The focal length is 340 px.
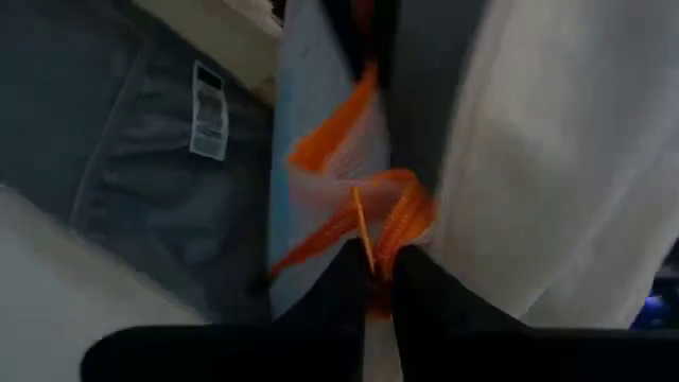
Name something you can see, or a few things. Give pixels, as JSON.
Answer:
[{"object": "small white care tag", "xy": [208, 108]}, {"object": "clear pouch", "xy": [350, 202]}]

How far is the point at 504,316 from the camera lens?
0.06m

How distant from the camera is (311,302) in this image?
64 millimetres

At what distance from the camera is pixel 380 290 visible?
9.5cm

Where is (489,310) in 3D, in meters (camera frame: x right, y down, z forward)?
(0.027, 0.021, 0.062)

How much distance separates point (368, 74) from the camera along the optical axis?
13.5 centimetres

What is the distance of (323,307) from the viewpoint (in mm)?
62

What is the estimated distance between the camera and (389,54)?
0.13 m

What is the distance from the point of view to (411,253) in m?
0.09

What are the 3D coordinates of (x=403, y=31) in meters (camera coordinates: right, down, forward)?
(0.023, -0.058, 0.124)

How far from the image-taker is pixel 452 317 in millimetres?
59
